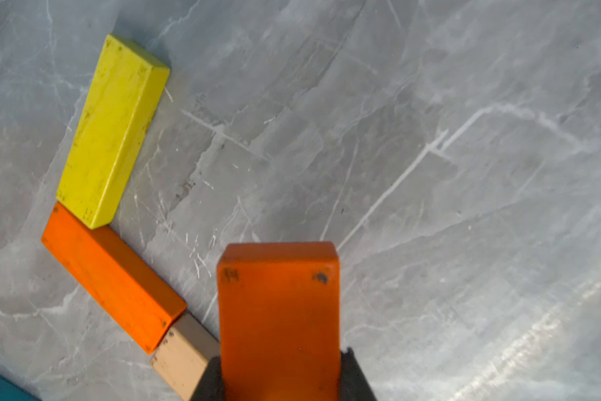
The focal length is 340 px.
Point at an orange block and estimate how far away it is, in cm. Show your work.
Pixel: (277, 281)
Edges: (221, 368), (339, 366)
Span in the image = sqrt((339 - 221)**2 + (368 - 366)**2) = 118 px
Real span ~ 2.9 cm
Depth = focal length * real span / span in the image = 340 * 2.9 / 118 = 8.4 cm
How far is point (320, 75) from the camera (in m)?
0.145
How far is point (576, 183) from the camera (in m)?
0.120
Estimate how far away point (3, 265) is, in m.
0.239
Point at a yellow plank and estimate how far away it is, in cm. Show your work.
Pixel: (131, 74)
Edges: (77, 217), (140, 47)
Span in the image = sqrt((140 - 77)**2 + (217 - 47)**2) = 181 px
Real span ~ 9.1 cm
Depth = focal length * real span / span in the image = 340 * 9.1 / 181 = 17.1 cm
